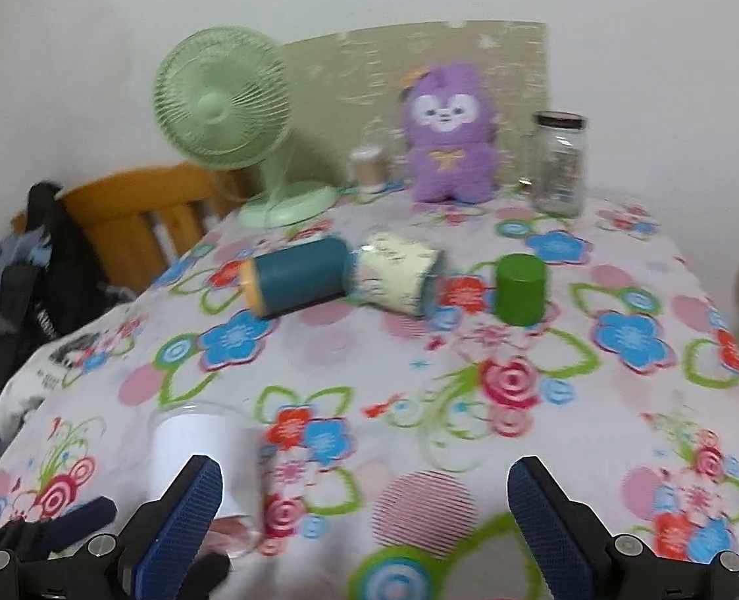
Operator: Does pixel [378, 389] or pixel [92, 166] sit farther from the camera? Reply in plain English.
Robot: Given pixel [378, 389] and pixel [92, 166], the farther one from the lens is pixel [92, 166].
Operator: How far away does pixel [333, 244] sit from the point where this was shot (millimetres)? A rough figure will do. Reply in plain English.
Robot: Relative to the camera, pixel [333, 244] sits at a depth of 394 millimeters.
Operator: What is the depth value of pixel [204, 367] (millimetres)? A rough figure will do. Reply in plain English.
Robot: In camera coordinates, pixel [204, 367] has a depth of 348 millimeters.
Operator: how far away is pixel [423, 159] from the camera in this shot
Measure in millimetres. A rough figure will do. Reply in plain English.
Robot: From the lens, pixel [423, 159] is about 567 millimeters away.
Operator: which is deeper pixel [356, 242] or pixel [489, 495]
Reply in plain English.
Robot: Ranking pixel [356, 242] and pixel [489, 495] by depth, the farther comes out as pixel [356, 242].
